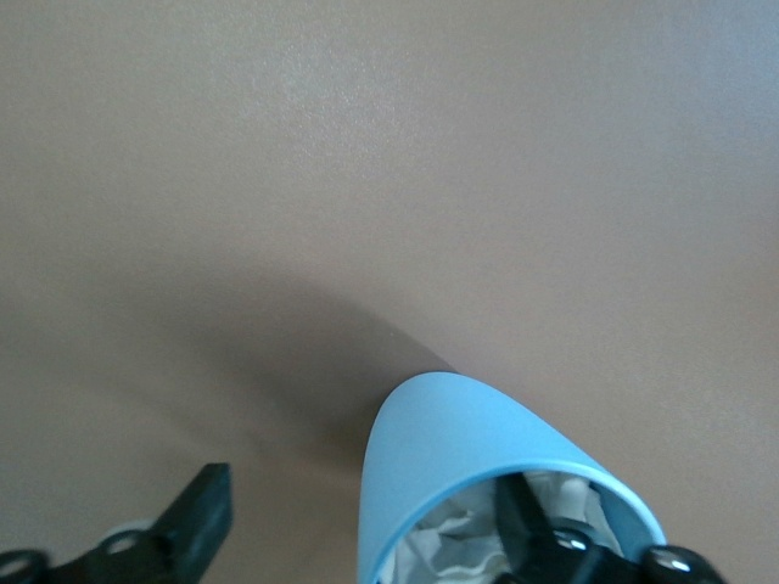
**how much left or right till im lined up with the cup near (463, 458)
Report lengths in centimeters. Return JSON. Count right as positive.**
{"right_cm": 3.0}

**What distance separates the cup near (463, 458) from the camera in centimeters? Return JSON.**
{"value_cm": 13.3}

